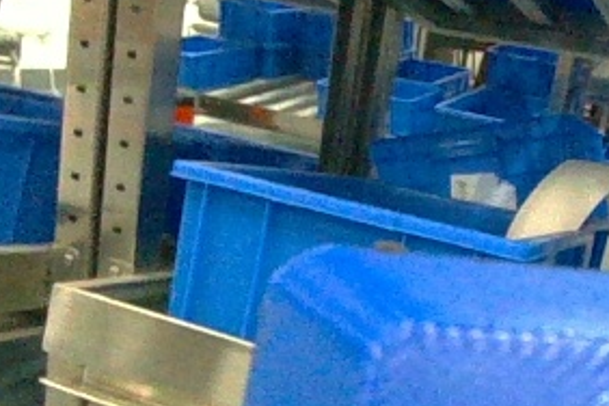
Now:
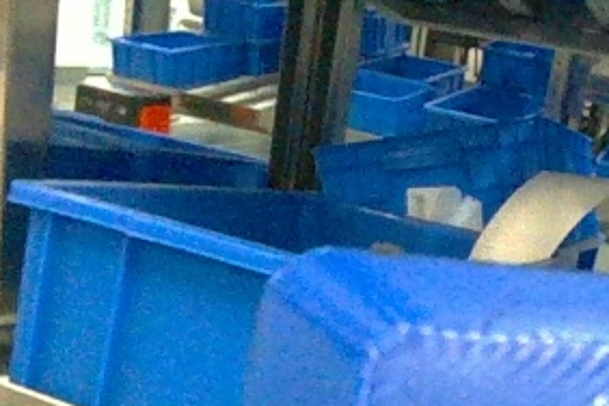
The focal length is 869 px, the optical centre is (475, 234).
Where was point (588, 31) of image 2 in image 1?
[600, 39]
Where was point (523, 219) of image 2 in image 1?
[552, 200]
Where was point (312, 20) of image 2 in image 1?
[358, 30]
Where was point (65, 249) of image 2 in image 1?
[218, 212]
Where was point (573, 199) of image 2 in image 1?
[594, 184]
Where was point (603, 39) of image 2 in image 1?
out of view
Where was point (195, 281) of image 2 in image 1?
[323, 236]
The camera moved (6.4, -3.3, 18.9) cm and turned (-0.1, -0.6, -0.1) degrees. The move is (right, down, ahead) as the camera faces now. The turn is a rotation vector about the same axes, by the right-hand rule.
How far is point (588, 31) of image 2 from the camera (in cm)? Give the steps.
Same point in image 1: (600, 39)
Lens distortion: small
Without the rotation = (600, 39) rotated by (0.1, 0.6, 0.1) degrees = (610, 37)
Parallax in x = 610 - 588 = 22 px
Pixels from centre = 610 - 475 = 135 px
Depth = (focal length * move right - pixels from centre * move ahead) / parallax = (869 * 6.4 - 135 * 18.9) / 22 = (5561.6 - 2551.5) / 22 = 3010.1 / 22 = 136.8 cm
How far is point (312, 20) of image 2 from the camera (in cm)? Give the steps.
Same point in image 1: (358, 30)
Lens distortion: small
Without the rotation = (358, 30) rotated by (0.1, 0.6, 0.1) degrees = (368, 28)
Parallax in x = 368 - 312 = 56 px
Pixels from centre = 368 - 475 = -107 px
Depth = (focal length * move right - pixels from centre * move ahead) / parallax = (869 * 6.4 - (-107) * 18.9) / 56 = (5561.6 - (-2022.3)) / 56 = 7583.9 / 56 = 135.4 cm
